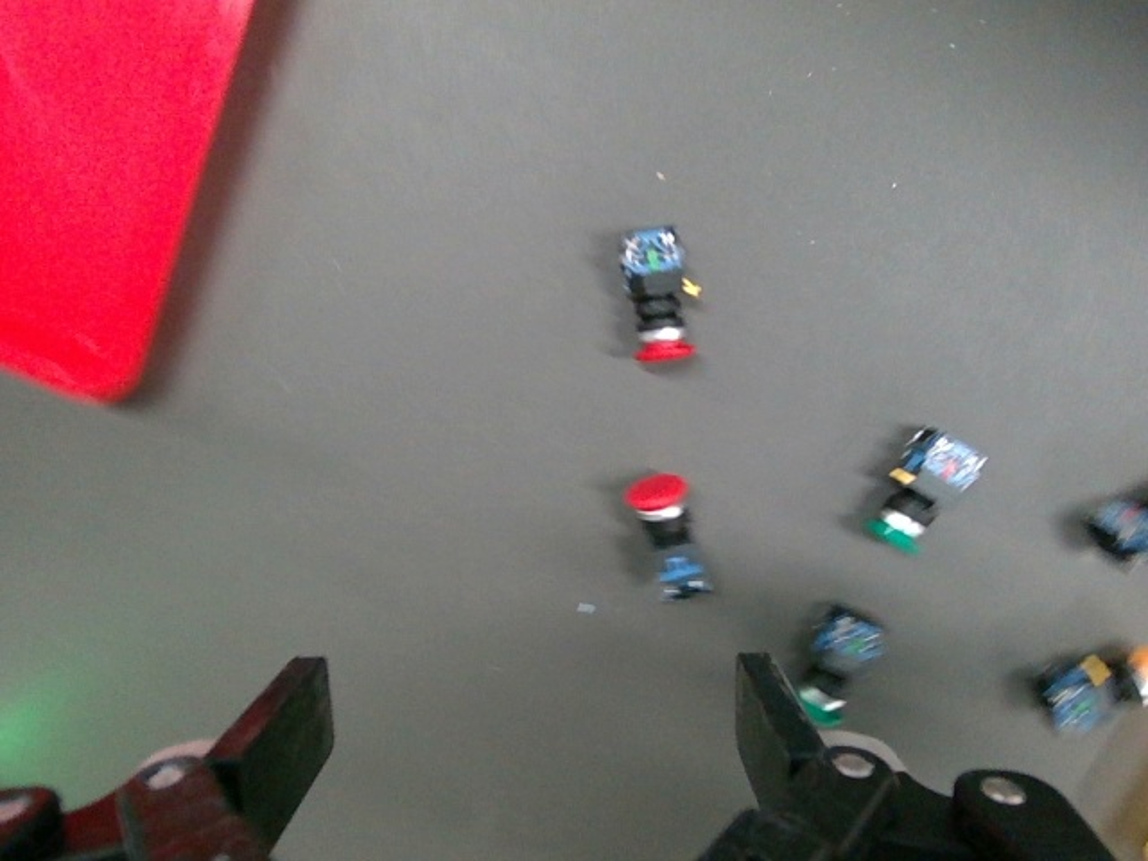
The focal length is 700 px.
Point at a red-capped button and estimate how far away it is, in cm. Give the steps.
Location: (659, 492)
Edges: (625, 500), (687, 484)
Apparent span = sqrt((687 - 625)^2 + (500 - 484)^2) = 64 px
Real span: about 4.1 cm
Distance from the camera = focal length * real span / apparent span = 700 * 4.1 / 64 = 44.8 cm
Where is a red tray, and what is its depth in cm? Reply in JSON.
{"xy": [113, 85], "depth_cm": 41.4}
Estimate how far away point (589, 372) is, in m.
0.45
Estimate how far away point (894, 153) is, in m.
0.42
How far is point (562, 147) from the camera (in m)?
0.42
